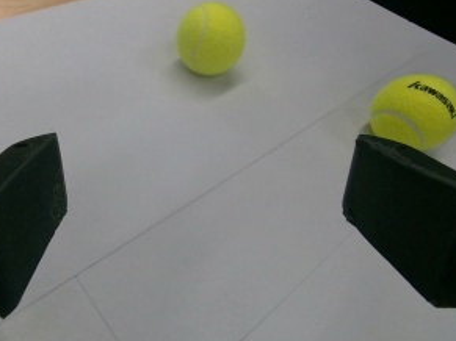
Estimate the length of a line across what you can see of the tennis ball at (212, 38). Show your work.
True span ≈ 6.1 cm
Endpoints: (177, 38), (243, 38)
Apparent span = 243 - 177 = 66 px
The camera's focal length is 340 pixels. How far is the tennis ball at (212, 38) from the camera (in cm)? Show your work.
Distance from the camera = focal length × true span / apparent span = 340 × 6.1 / 66 = 31.4 cm
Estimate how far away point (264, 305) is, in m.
0.215
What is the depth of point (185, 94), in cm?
32.6
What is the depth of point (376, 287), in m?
0.233
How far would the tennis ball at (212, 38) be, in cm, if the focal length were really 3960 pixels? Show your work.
Distance from the camera = focal length × true span / apparent span = 3960 × 6.1 / 66 = 366.0 cm
